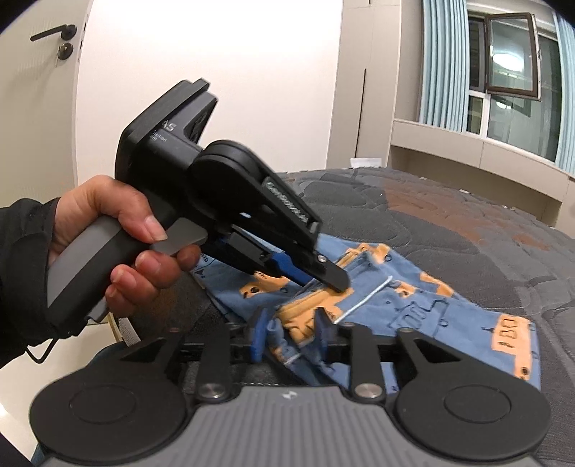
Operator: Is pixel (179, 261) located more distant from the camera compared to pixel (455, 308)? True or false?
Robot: False
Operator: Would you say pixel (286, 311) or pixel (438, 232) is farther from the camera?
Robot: I'd go with pixel (438, 232).
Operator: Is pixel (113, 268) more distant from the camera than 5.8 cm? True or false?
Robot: True
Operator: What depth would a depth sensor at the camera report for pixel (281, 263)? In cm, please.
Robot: I'd estimate 21.6 cm.
